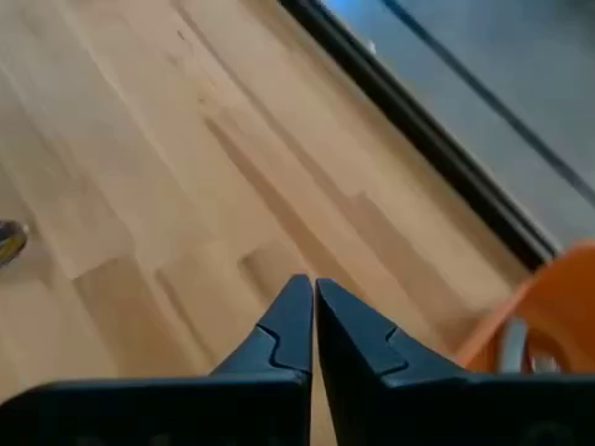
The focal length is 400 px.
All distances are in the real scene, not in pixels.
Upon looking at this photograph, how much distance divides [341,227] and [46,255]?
7.70 inches

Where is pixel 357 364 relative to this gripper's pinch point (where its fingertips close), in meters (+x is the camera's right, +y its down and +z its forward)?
(0.003, 0.005, -0.043)

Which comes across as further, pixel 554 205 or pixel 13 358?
pixel 554 205

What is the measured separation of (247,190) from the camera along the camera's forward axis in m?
0.292

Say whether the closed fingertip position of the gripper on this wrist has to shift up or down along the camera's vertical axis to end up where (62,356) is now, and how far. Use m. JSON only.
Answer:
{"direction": "down", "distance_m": 0.056}

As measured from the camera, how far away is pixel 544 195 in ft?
5.053

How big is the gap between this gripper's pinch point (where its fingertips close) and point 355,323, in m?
0.034

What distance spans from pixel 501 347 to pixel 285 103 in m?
0.240

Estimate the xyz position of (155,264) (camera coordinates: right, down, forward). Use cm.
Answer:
(-9.1, 2.7, 25.4)

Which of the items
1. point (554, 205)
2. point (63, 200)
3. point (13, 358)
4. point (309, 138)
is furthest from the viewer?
point (554, 205)

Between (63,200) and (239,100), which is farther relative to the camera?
(239,100)

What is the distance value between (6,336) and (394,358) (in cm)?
24.1

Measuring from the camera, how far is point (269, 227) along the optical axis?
0.283 meters

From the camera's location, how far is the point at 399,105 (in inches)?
13.46

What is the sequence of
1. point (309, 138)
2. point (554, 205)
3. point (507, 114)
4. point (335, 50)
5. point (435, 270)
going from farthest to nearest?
point (507, 114) → point (554, 205) → point (335, 50) → point (309, 138) → point (435, 270)

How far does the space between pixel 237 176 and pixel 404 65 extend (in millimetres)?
1623

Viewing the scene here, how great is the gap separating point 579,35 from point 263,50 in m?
2.391

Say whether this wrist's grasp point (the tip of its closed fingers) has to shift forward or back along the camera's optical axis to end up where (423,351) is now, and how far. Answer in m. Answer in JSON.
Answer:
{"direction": "back", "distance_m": 0.043}

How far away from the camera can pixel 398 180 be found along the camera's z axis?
1.067ft

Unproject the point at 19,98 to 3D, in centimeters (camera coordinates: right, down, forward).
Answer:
(-20.4, -9.1, 28.5)

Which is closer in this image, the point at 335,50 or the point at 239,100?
the point at 239,100

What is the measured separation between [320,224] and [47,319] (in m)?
0.183

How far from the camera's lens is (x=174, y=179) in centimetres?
28.4

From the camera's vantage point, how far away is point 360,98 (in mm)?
356

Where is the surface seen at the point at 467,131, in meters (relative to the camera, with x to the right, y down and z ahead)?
(0.670, -0.359, 1.605)

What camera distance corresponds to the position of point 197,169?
29.2 cm

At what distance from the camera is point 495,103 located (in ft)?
5.615
